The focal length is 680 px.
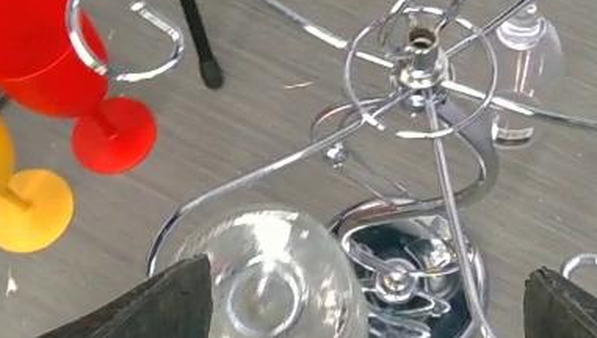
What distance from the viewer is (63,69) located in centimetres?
46.7

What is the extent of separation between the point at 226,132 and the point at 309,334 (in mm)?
420

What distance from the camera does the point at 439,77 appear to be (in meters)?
0.238

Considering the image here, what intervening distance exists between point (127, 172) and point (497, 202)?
0.319 metres

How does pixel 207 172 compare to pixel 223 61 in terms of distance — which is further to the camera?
pixel 223 61

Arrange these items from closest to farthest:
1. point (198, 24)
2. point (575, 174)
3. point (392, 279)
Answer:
point (392, 279), point (575, 174), point (198, 24)

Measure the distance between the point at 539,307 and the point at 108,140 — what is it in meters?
0.535

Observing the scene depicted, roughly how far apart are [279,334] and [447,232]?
1.230ft

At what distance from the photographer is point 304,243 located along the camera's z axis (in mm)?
203

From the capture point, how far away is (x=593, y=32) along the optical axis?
2.019 feet

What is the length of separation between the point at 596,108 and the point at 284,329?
1.570ft

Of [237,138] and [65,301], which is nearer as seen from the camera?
[65,301]

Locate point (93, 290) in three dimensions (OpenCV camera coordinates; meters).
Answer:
(-0.165, 0.099, 0.567)

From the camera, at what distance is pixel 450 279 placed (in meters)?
0.532

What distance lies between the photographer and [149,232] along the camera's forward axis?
1.911 feet

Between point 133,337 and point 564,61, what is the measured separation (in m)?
0.581

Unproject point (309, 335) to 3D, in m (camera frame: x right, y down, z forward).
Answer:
(0.004, 0.051, 0.206)

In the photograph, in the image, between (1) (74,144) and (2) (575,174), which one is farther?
(1) (74,144)

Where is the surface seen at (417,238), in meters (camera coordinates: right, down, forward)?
(0.099, 0.058, 0.550)

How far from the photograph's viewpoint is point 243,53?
64.5 centimetres

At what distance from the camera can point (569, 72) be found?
1.971ft

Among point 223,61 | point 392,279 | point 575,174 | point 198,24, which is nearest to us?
point 392,279

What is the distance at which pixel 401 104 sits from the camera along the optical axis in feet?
0.801
